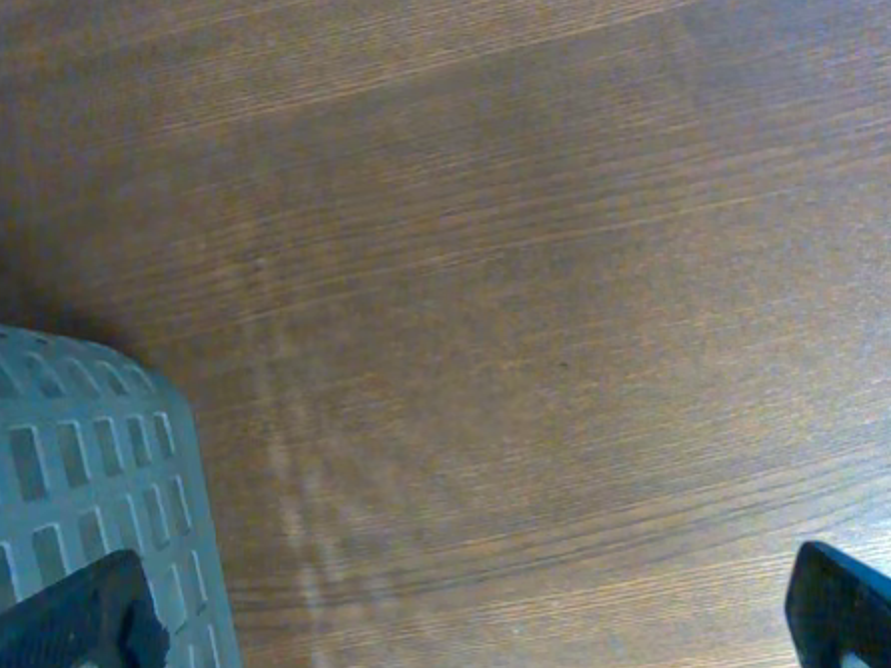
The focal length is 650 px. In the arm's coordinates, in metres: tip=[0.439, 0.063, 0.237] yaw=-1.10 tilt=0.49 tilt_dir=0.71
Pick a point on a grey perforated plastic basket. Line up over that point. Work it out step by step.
Grey perforated plastic basket: at (16, 459)
Spot straight below the gripper: (532, 429)
Error right in the image: about -0.165 m
Error up in the image: about 0.000 m
Image right, in the arm's axes = (cos(yaw), sin(yaw)) = (cos(-1.10), sin(-1.10)) = (0.454, -0.891)
Image up, in the arm's axes = (-sin(yaw), cos(yaw)) = (0.891, 0.454)
Move = error right * image right + error up * image up = -0.165 * (0.454, -0.891) + 0.000 * (0.891, 0.454) = (-0.075, 0.147) m
New position = tip + move = (0.439, 0.063) + (-0.075, 0.147) = (0.364, 0.210) m
Distance to move = sqrt((-0.075)^2 + 0.147^2) = 0.165 m
Lined up before the move (within 0.02 m)? 0.165 >= 0.02, so no
